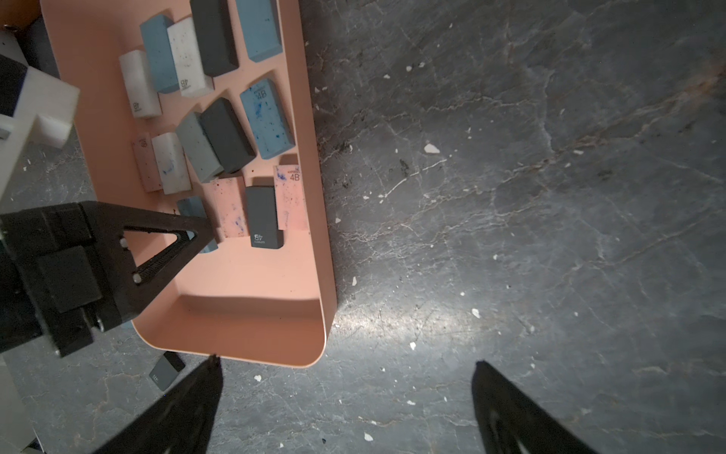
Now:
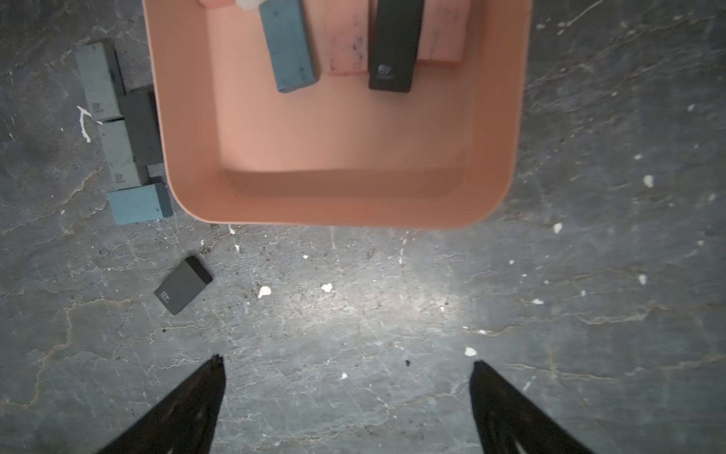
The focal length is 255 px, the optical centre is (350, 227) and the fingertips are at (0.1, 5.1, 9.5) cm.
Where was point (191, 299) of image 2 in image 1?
[171, 381]
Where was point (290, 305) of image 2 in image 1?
[236, 388]
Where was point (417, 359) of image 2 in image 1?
[330, 438]
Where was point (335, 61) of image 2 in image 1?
[227, 232]
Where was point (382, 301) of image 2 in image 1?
[297, 391]
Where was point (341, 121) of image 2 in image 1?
[243, 266]
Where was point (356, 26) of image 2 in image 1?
[234, 210]
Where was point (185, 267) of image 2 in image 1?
[164, 359]
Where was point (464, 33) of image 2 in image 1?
[305, 211]
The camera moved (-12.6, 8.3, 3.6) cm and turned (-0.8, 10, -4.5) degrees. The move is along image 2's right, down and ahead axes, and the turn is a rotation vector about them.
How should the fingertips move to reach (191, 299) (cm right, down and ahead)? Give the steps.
In image 1: (171, 381)
Lens distortion: small
With the camera's turn undone = (171, 381) rotated by (0.8, -10, 4.5) degrees = (82, 382)
Disparity in x = 82 − 191 = -109 px
Pixels from centre = 82 − 350 = -268 px
Depth = (focal length × move right − pixels from centre × move ahead) / disparity = (255 × (-12.6) − (-268) × 3.6) / (-109) = (-3213 − (-964.8)) / (-109) = -2248.2 / (-109) = 20.6 cm
Right of the camera ≈ -12.8 cm
Down from the camera ≈ 5.4 cm
Offset = (right, down, depth) − fingertips = (-12.8, 5.4, 20.6) − (0.1, 5.1, 9.5) = (-12.9, 0.3, 11.1) cm
Would the fingertips close on that exact spot? no
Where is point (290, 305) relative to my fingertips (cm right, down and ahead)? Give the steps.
In image 1: (236, 388)
Lens distortion: small
With the camera's turn undone = (236, 388) rotated by (0.8, -10, 4.5) degrees = (165, 388)
Disparity in x = 165 − 290 = -125 px
Pixels from centre = 165 − 350 = -185 px
Depth = (focal length × move right − pixels from centre × move ahead) / disparity = (255 × (-12.6) − (-185) × 3.6) / (-125) = (-3213 − (-666)) / (-125) = -2547 / (-125) = 20.4 cm
Right of the camera ≈ -4.8 cm
Down from the camera ≈ 5.8 cm
Offset = (right, down, depth) − fingertips = (-4.8, 5.8, 20.4) − (0.1, 5.1, 9.5) = (-4.9, 0.7, 10.9) cm
Would the fingertips close on that exact spot? no
